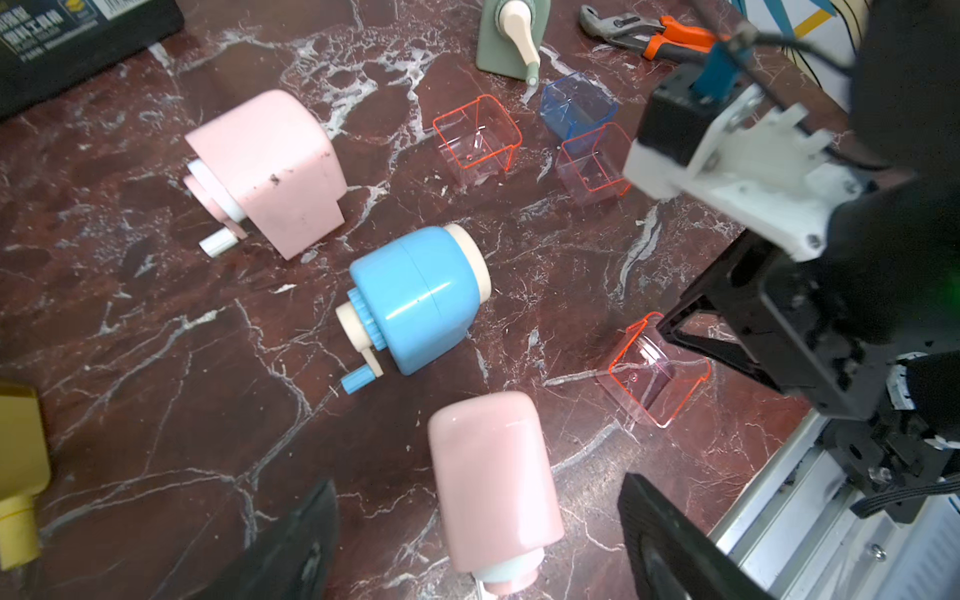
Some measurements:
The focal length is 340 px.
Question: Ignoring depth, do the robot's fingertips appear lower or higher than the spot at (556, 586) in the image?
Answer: Higher.

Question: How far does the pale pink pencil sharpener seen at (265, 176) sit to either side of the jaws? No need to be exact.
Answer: Left by 14 cm.

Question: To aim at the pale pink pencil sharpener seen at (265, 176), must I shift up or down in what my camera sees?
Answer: Up.

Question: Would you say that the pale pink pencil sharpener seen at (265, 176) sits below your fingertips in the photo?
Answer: No.

